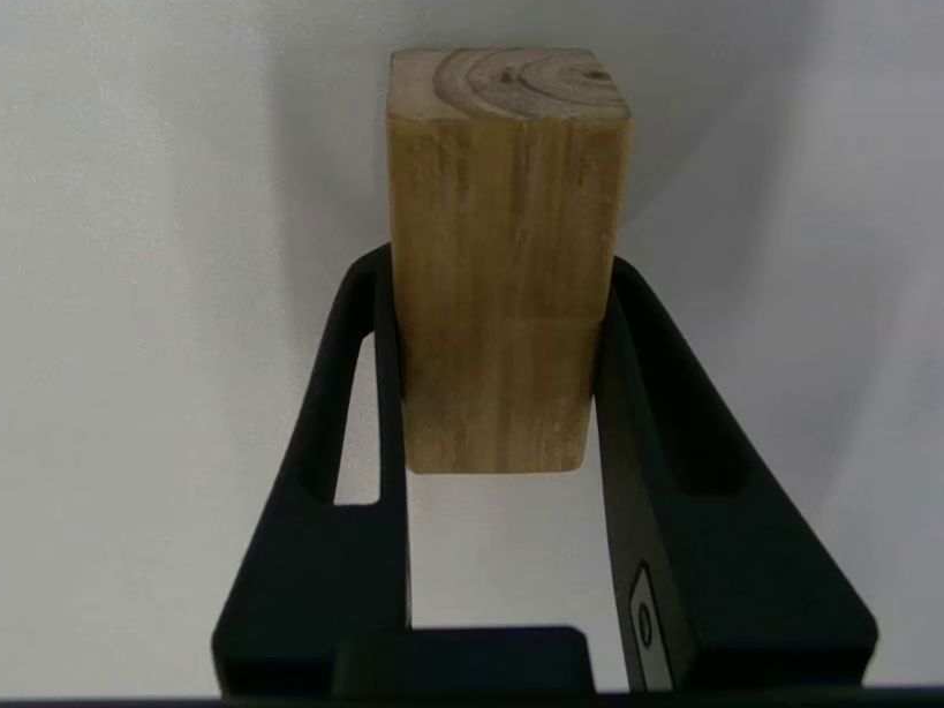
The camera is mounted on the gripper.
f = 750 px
depth at the rectangular block at (x=506, y=118)	3.3 inches
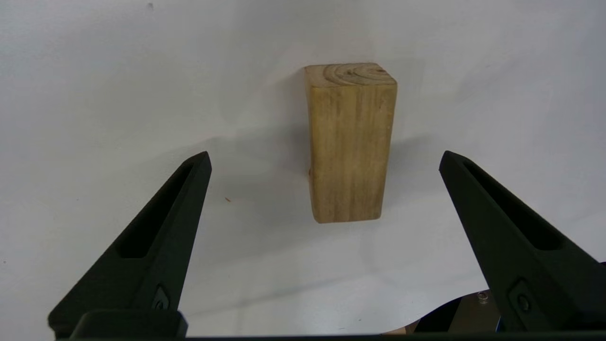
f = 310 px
depth at the block	3.9 inches
